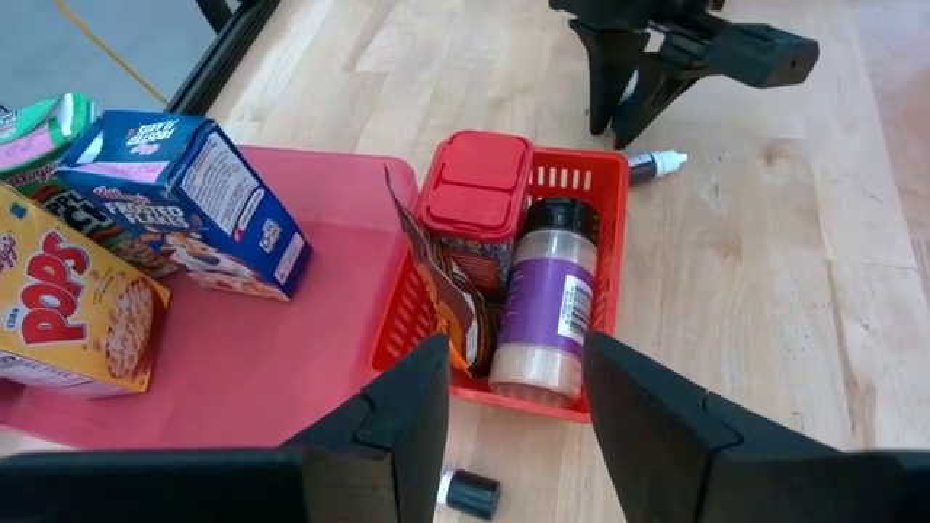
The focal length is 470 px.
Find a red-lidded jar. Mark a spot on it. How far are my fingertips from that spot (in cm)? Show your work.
Where the fingertips would meet: pixel (512, 348), depth ≈ 11.0 cm
Red-lidded jar: pixel (472, 198), depth ≈ 23.1 cm
Ahead = object depth - fingertip depth = 23.1 - 11.0 = 12.1 cm
Right of the fingertips ≈ -0.8 cm
Down from the fingertips ≈ -5.2 cm
Straight-line distance = sqrt(ahead^2 + right^2 + down^2) = sqrt(12.1^2 + (-0.8)^2 + (-5.2)^2) = 13.2 cm
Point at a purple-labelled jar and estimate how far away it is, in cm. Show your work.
Position in the image: (550, 289)
Opposite edges: (507, 291), (591, 308)
Span in pixels = sqrt((591 - 507)^2 + (308 - 291)^2) = 86 px
True span ≈ 4.5 cm
Distance = focal length * true span / span in pixels = 470 * 4.5 / 86 = 24.6 cm
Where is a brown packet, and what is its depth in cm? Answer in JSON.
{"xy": [467, 318], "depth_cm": 18.8}
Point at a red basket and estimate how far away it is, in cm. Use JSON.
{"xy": [583, 175], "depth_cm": 27.9}
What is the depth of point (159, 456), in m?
0.036
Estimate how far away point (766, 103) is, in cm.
34.5
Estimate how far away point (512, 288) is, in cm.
25.6
